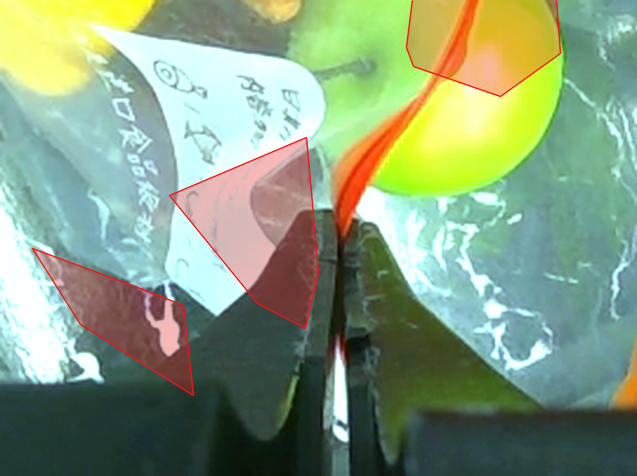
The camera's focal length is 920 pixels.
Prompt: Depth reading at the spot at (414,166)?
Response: Roughly 26.4 cm from the viewpoint.

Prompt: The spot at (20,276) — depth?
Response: Maybe 35.8 cm.

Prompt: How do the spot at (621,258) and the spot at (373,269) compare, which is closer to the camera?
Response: It's the spot at (373,269).

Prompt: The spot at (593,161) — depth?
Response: Roughly 39.4 cm from the viewpoint.

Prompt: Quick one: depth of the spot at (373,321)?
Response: It's about 10.3 cm away.

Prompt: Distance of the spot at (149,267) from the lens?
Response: Around 36.4 cm.

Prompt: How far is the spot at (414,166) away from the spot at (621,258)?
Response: approx 18.1 cm

